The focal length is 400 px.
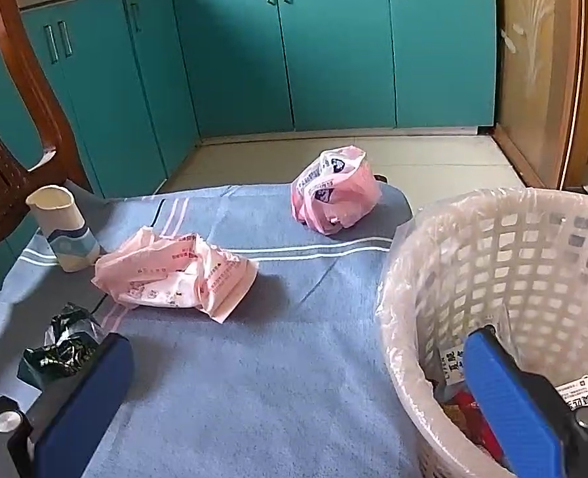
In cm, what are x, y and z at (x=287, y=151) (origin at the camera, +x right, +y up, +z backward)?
(-2.8, 35.8, -163.6)

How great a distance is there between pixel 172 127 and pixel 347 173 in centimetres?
132.4

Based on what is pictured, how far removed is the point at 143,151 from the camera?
1.310 m

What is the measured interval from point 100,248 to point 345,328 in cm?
30.3

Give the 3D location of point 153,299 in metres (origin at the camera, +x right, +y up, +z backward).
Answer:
(-0.113, -0.049, -0.309)

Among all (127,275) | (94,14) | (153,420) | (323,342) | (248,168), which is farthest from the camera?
(248,168)

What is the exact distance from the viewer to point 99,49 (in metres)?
1.002

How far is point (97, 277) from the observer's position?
316mm

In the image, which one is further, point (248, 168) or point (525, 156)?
point (248, 168)

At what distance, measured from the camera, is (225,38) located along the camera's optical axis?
1.482 meters

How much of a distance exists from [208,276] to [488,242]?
23.7cm

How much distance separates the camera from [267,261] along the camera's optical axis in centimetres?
36.5

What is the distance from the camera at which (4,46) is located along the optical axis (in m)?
0.373

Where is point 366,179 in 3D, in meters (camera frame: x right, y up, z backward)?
(0.064, 0.053, -0.354)

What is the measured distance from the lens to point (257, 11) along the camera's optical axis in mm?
1403

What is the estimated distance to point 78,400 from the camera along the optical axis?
0.078 metres

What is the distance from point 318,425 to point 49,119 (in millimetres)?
488

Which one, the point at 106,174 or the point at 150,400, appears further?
the point at 106,174

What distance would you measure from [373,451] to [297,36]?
154.6 centimetres

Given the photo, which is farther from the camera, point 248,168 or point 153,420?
point 248,168

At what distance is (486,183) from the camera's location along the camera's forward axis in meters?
1.291

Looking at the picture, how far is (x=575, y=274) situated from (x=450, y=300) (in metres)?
0.136

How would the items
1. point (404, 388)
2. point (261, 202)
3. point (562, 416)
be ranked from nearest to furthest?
1. point (562, 416)
2. point (404, 388)
3. point (261, 202)
